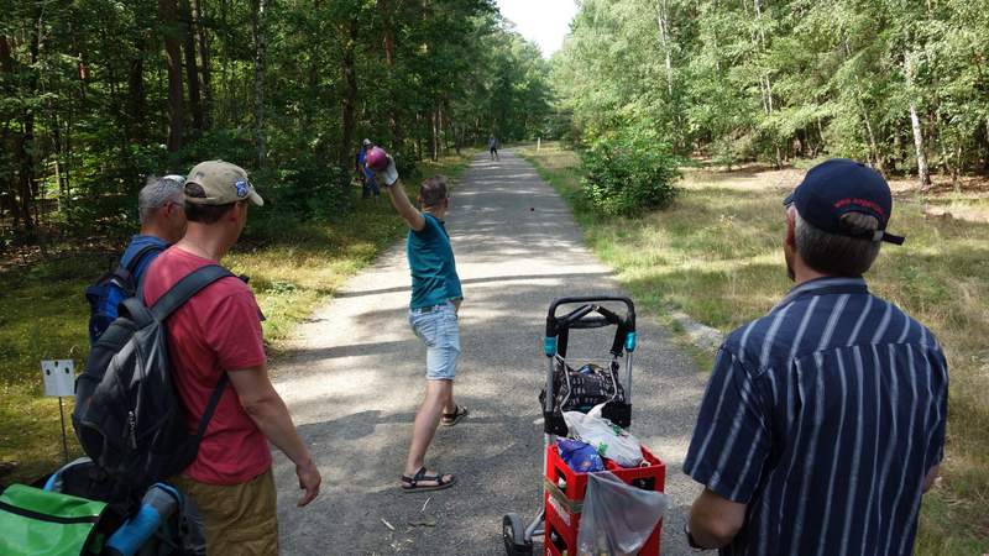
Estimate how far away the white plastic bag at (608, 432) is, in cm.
316.0
